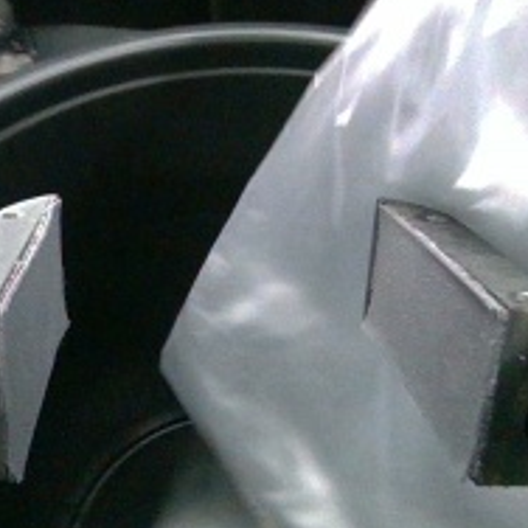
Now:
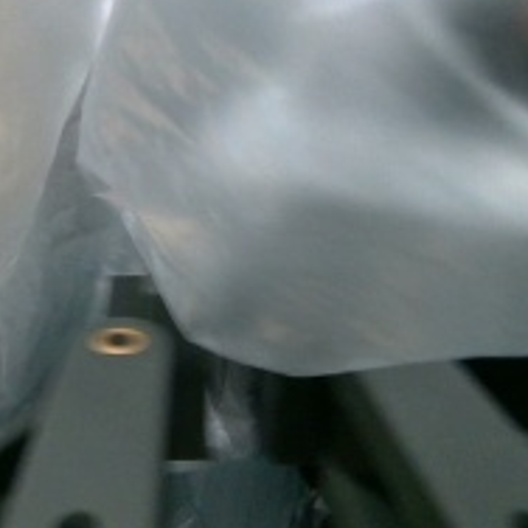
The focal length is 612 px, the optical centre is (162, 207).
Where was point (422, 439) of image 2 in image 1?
on the gripper
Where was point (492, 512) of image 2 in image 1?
on the gripper
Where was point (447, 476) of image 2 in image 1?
on the gripper
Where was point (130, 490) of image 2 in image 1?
on the gripper
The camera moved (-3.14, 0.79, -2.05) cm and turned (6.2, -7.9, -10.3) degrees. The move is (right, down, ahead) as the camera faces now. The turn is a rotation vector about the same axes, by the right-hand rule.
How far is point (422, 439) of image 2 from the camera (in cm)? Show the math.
Same point in image 1: it moves with the camera, so can't triangulate
Depth ≈ 5.7 cm
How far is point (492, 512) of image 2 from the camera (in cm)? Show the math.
Same point in image 1: it moves with the camera, so can't triangulate
Depth ≈ 4.9 cm
